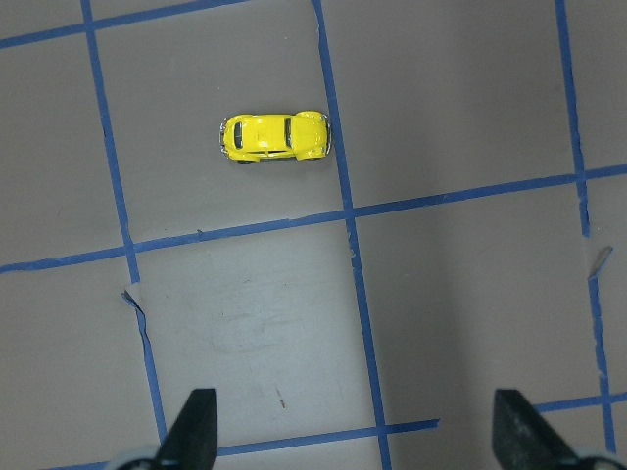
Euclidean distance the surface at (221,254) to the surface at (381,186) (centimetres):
18.6
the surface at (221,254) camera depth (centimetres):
49.0
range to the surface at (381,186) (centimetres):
47.8
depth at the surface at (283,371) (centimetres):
49.6
